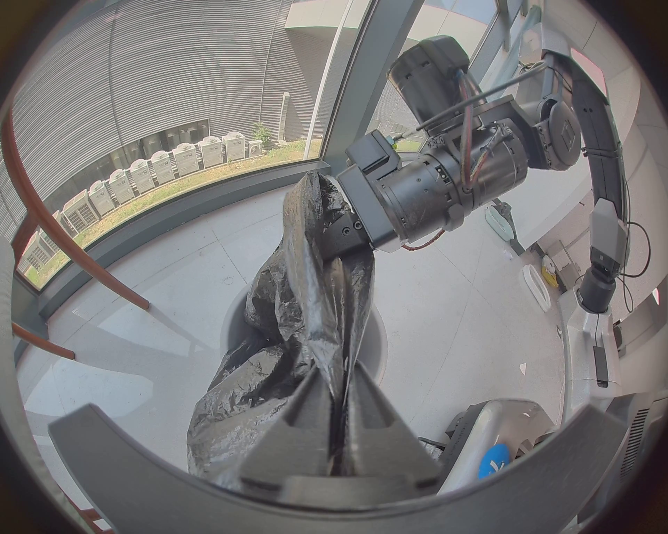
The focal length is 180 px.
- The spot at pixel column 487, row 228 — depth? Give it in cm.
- 132.6 cm
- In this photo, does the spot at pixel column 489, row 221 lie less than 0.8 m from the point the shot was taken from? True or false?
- false
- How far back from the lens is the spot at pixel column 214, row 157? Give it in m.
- 0.515 m
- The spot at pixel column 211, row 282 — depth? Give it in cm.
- 44.8 cm
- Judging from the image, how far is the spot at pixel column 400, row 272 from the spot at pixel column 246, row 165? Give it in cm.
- 75.7 cm
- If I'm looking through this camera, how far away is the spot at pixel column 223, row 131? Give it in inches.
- 18.4 in
